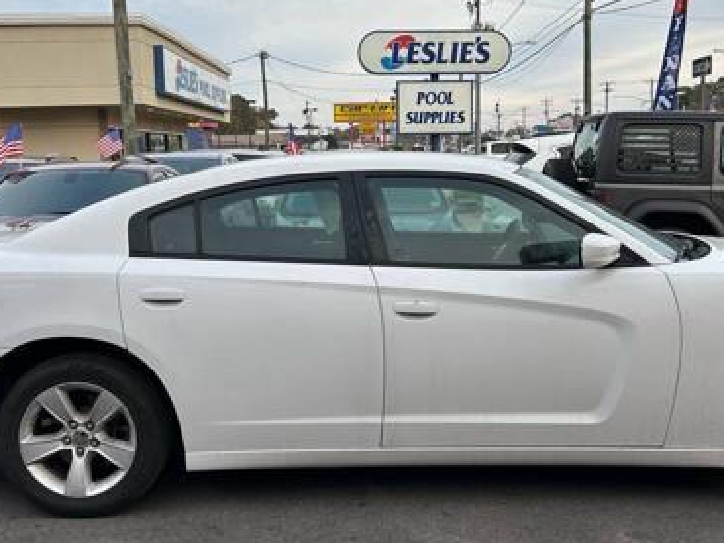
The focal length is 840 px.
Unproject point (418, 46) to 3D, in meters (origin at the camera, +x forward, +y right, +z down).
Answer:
(11.78, 0.81, -3.18)

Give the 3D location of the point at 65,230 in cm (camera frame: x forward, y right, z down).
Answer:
(384, -132, -19)

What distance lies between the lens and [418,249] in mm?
3707

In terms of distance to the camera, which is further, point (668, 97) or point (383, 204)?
point (668, 97)

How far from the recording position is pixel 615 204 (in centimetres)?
726

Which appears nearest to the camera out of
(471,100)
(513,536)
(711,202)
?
(513,536)

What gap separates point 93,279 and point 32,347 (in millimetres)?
436

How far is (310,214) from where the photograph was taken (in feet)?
12.4

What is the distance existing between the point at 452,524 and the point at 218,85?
4202 centimetres

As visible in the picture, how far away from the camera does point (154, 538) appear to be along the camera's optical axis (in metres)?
3.66

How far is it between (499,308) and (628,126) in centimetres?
443

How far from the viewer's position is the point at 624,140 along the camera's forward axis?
7.34m

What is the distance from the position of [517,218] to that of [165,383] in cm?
170

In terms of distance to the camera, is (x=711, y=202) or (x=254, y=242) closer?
(x=254, y=242)

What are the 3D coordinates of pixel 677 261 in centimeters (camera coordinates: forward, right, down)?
(366, 140, -4)

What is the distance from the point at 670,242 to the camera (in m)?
4.14

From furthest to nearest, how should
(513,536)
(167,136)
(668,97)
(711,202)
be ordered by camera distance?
(167,136)
(668,97)
(711,202)
(513,536)

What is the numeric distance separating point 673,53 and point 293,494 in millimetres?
16279

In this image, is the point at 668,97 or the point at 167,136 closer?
the point at 668,97

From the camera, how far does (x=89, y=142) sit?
30.4 metres

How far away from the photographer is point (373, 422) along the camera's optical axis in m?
3.68

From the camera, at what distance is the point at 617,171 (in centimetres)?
732

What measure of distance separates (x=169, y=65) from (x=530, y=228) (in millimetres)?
29835
